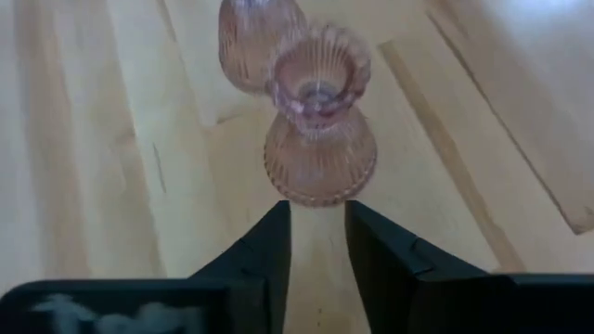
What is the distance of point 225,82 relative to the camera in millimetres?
210

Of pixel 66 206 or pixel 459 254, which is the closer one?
pixel 459 254

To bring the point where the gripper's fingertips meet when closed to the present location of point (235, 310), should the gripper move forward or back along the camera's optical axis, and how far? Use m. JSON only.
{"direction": "back", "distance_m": 0.075}

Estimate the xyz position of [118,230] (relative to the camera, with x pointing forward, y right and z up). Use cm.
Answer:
(18.5, -11.0, -4.0)

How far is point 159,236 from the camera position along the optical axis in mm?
182

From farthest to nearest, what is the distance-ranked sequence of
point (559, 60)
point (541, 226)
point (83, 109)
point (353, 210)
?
point (83, 109), point (559, 60), point (541, 226), point (353, 210)

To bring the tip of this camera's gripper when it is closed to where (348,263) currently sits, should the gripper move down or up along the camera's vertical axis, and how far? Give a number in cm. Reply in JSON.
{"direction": "down", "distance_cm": 3.5}

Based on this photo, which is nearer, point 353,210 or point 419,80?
point 353,210

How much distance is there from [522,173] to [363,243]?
0.141 metres

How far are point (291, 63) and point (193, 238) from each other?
121mm

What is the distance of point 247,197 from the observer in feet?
0.603

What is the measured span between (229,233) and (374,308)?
114mm

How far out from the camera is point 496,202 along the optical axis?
0.168m

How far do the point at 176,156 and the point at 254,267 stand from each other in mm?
155

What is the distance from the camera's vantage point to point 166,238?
181mm

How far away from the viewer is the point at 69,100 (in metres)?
0.219

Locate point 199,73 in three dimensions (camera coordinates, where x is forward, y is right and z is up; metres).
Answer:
(0.214, -0.069, 0.066)

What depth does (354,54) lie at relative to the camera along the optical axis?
107 millimetres

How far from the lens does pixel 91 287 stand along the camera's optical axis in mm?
34

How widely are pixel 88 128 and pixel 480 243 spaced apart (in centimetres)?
25.9

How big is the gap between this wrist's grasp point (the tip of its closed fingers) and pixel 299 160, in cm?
5.2

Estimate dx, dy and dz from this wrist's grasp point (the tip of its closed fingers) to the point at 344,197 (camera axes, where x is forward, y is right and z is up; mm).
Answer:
(66, 18, 1)

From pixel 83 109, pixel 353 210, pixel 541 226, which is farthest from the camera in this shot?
pixel 83 109

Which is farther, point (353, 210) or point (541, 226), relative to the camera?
point (541, 226)

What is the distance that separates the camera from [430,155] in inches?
7.10

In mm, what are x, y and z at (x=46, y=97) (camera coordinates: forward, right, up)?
(222, -185, 51)

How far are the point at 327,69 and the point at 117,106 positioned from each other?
171 millimetres
